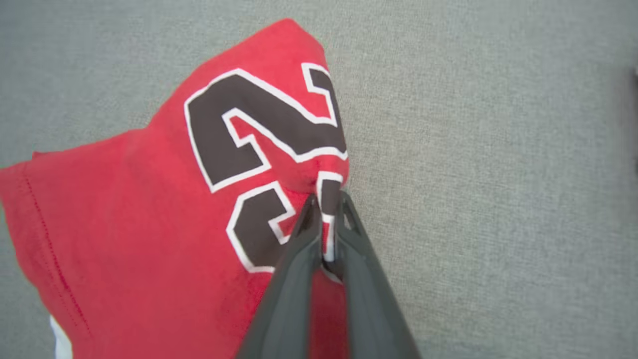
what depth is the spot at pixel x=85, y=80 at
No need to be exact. 20 cm.
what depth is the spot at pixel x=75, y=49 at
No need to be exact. 22 cm.
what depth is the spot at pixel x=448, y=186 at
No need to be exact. 16 cm.
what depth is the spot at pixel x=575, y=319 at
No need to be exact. 13 cm.
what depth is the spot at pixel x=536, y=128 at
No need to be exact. 16 cm.
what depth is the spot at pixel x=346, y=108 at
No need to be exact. 18 cm.
